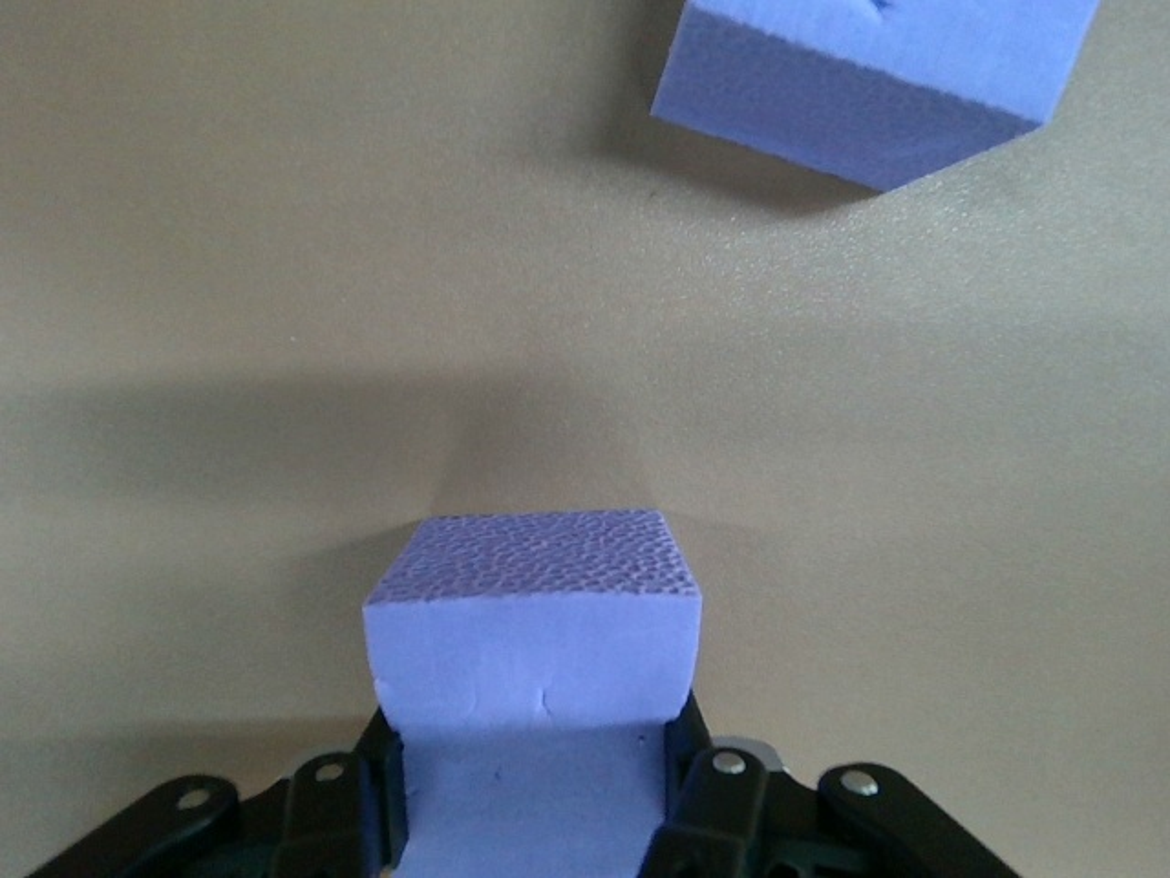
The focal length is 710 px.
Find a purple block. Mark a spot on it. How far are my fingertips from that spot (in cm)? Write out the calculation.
Where the fingertips would meet: at (542, 699), depth ≈ 16.4 cm
Purple block: at (874, 92), depth ≈ 11.6 cm
Ahead = object depth - fingertip depth = 11.6 - 16.4 = -4.8 cm
Right of the fingertips ≈ 5.8 cm
Down from the fingertips ≈ -11.7 cm
Distance = sqrt(ahead^2 + right^2 + down^2) = sqrt((-4.8)^2 + 5.8^2 + (-11.7)^2) = 13.9 cm
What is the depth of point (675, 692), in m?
0.13
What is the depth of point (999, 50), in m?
0.11
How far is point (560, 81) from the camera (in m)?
0.16
